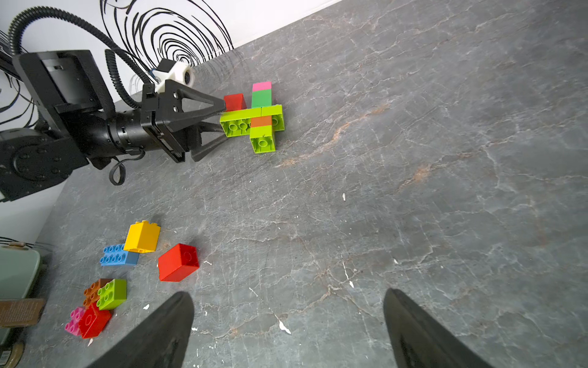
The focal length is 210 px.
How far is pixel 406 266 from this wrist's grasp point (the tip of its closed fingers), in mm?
156

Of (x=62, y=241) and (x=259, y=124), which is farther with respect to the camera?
(x=62, y=241)

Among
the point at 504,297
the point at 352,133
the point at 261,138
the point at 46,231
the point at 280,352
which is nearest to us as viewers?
the point at 504,297

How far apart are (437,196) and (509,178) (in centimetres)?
6.0

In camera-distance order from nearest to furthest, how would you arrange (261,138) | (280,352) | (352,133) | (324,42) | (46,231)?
(280,352)
(352,133)
(261,138)
(324,42)
(46,231)

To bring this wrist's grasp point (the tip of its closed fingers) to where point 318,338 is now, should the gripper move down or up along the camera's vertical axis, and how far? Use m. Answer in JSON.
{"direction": "down", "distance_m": 0.093}

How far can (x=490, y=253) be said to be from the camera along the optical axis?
0.179 meters

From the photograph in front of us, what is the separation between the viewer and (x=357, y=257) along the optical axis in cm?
21.9

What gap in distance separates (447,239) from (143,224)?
0.408 meters

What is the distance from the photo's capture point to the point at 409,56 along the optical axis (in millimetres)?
291

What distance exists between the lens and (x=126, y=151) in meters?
0.293

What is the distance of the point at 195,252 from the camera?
305 mm

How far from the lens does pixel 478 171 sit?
0.206 meters

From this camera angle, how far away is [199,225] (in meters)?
0.324

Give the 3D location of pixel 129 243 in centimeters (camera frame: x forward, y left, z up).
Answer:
(32.6, 25.1, -8.9)

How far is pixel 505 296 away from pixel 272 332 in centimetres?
21.2

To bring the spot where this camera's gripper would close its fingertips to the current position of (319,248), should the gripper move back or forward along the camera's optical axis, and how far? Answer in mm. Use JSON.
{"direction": "forward", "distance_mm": 143}

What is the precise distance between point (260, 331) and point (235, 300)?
47 millimetres

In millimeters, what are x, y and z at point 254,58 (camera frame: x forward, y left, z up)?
(446, 73, 253)

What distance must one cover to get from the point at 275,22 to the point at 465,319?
1.775 feet

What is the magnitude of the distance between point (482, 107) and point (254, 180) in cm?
29.0

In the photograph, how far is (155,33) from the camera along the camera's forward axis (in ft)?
1.620

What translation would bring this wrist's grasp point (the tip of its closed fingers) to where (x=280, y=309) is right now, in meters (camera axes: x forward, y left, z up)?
(0.134, 0.009, -0.080)

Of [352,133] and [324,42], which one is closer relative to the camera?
[352,133]

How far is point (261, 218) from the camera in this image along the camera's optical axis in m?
0.285

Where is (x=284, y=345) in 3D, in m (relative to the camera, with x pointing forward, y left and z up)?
(0.214, 0.004, -0.158)
